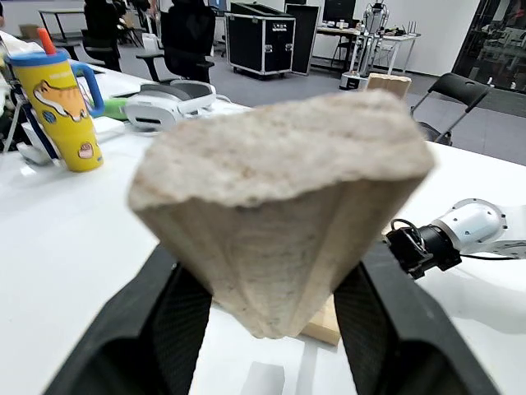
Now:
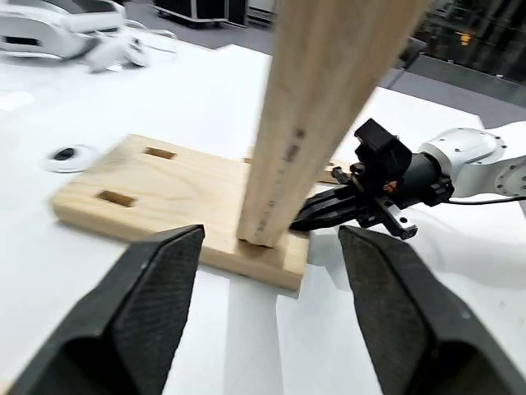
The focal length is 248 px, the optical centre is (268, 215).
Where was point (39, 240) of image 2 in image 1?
hidden
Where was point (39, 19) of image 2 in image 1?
[162, 106]
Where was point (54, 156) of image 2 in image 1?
hidden
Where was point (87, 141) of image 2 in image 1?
hidden
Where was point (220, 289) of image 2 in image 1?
hidden
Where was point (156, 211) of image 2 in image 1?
hidden
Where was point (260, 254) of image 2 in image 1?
hidden
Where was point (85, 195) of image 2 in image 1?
hidden
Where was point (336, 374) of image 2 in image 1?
out of view
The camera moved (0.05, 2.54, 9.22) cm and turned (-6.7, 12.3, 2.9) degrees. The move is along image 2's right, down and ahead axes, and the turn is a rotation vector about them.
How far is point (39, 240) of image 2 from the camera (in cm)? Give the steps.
Match in image 1: hidden, so can't triangulate
Estimated depth ≈ 21.9 cm
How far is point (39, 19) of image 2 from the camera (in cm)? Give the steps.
Match in image 1: (162, 106)
Lens distortion: too large to triangulate
Estimated depth ≈ 44.3 cm
